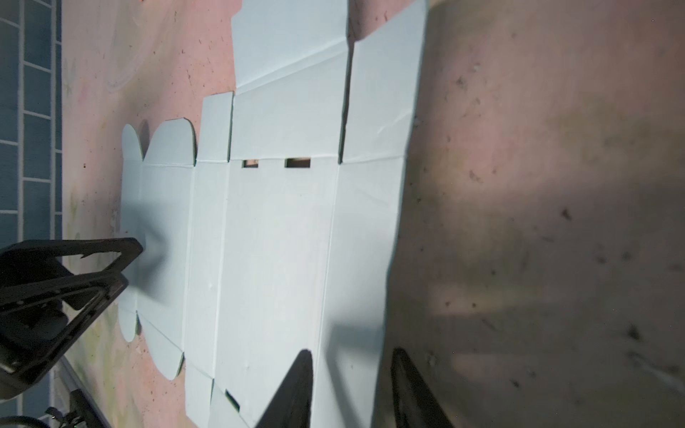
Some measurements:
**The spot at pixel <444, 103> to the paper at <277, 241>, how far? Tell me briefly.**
Going straight from the spot at pixel <444, 103> to the paper at <277, 241> covers 0.100 m.

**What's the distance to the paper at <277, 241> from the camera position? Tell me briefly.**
Seen from the camera, the paper at <277, 241> lies at a depth of 0.133 m.

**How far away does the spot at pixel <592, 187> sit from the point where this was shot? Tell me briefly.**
The camera sees the spot at pixel <592, 187> at a depth of 0.071 m.

